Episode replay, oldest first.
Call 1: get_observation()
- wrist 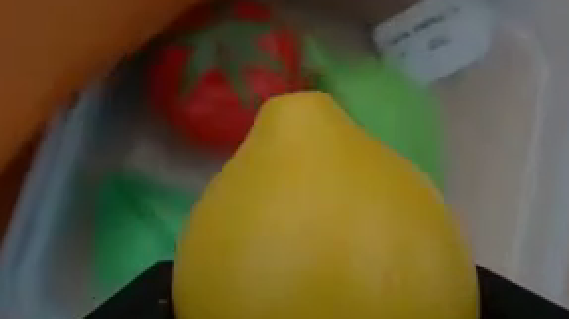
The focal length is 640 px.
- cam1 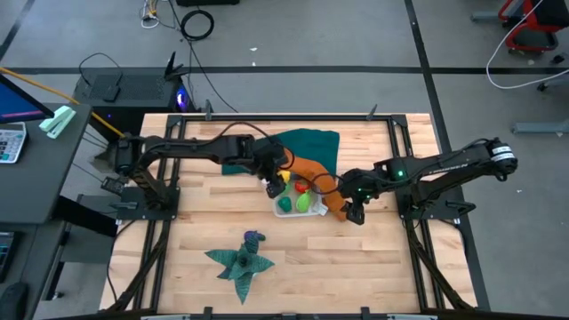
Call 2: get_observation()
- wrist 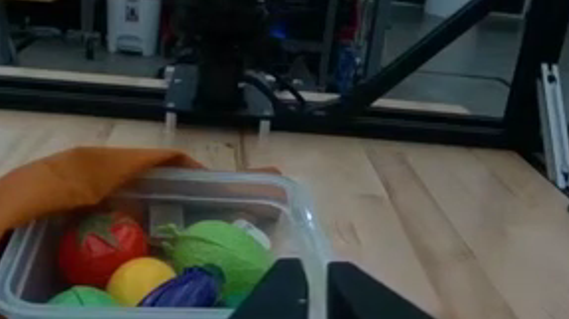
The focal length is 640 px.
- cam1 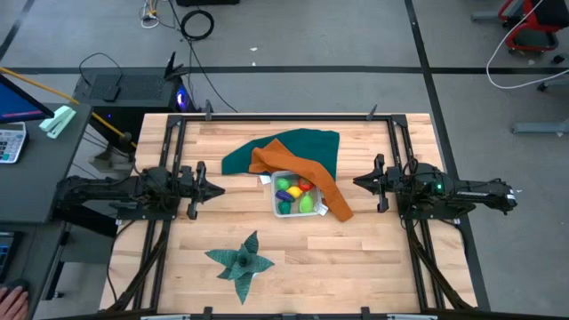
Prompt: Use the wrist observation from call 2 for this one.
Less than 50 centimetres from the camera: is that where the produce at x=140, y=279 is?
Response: Yes

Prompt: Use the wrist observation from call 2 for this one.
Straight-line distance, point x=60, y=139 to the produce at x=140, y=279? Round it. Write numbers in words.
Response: Thirty-five centimetres

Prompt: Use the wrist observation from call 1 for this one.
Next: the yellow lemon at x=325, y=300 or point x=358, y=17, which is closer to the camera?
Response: The yellow lemon at x=325, y=300

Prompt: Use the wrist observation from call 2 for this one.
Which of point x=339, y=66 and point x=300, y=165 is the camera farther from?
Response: Point x=339, y=66

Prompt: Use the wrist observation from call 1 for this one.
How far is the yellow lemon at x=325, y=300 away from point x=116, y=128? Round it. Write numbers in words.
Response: Nineteen centimetres

